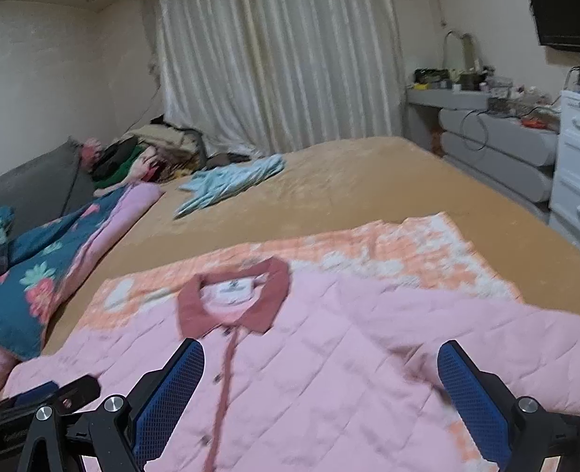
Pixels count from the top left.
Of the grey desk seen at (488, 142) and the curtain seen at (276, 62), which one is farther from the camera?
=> The curtain.
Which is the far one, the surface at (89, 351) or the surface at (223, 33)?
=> The surface at (223, 33).
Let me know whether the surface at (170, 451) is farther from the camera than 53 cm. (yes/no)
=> No.
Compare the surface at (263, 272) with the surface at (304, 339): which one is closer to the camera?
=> The surface at (304, 339).
